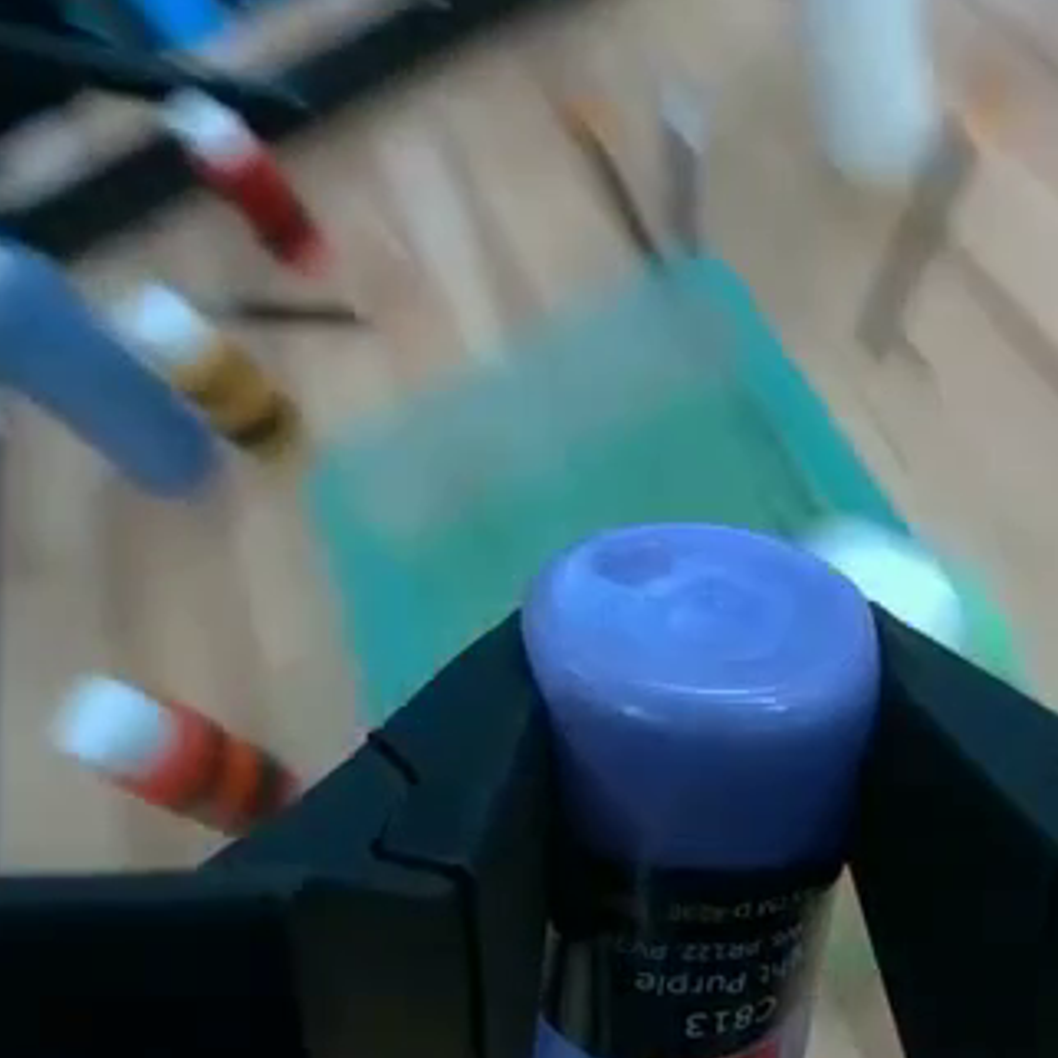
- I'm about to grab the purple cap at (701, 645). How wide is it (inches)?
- 1.0 in wide.
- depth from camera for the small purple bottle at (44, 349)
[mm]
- Somewhere near 450 mm.
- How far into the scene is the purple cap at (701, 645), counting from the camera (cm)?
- Its depth is about 8.7 cm.
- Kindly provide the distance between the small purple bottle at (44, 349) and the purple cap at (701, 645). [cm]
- Estimated: 44.5 cm.
